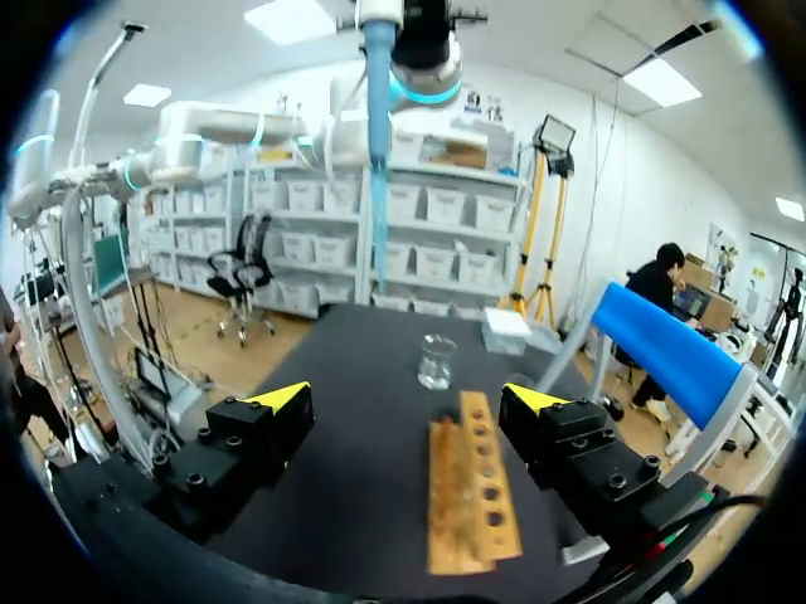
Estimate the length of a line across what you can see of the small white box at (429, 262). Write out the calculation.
Physical size ≈ 24.4 cm
Endpoints: (417, 261), (451, 266)
Apparent size = √((451 − 417)² + (266 − 261)²) = 34 px
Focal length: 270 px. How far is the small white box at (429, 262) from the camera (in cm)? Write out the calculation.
Distance from the camera = focal length × physical size ÷ apparent size = 270 × 24.4 ÷ 34 = 193.8 cm
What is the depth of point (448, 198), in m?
1.765
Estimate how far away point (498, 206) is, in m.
1.731
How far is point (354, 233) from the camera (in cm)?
217.8
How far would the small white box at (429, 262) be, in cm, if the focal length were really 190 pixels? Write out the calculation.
Distance from the camera = focal length × physical size ÷ apparent size = 190 × 24.4 ÷ 34 = 136.4 cm
